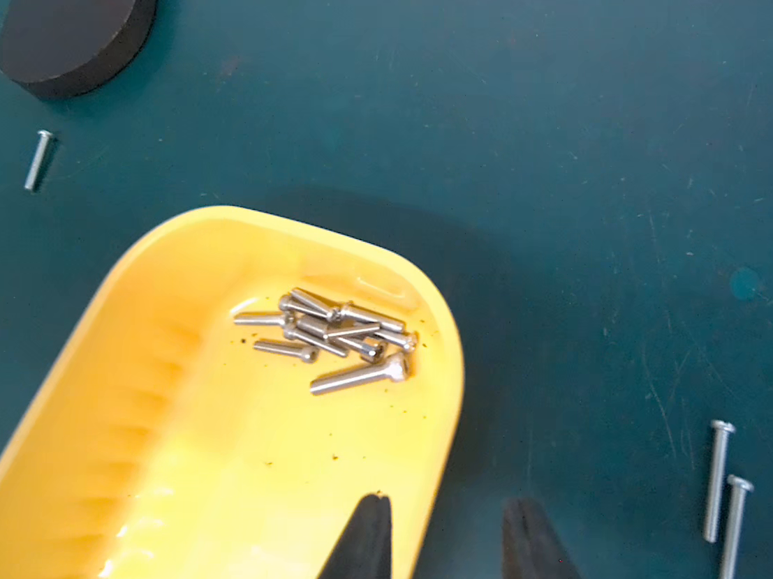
Along the gripper's pointing direction, how far is the fingertip plane from the screw at pixel [740, 484]? I need it in cm. Spell it out.
=> seven centimetres
Relative to my fingertips, how far to the side is the screw at pixel [740, 484]? I need it in cm. Spell it out.
=> right thirteen centimetres
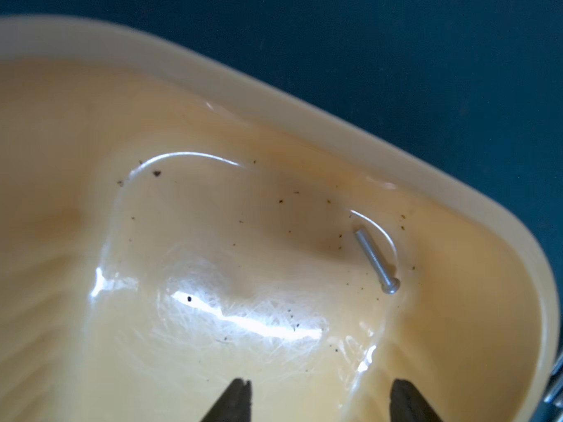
Along the gripper's pointing direction, how far is the fingertip plane from the screw at pixel [390, 284]? I need it in cm. Spell it out.
=> five centimetres
Relative to my fingertips, how far to the side is the screw at pixel [390, 284]? I need it in cm. Spell it out.
=> right three centimetres
